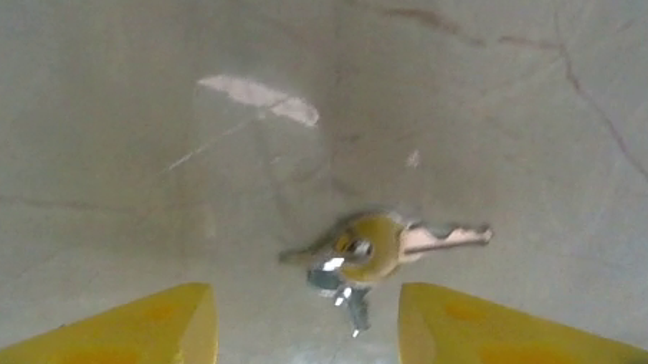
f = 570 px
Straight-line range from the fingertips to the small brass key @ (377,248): 1.9 centimeters.
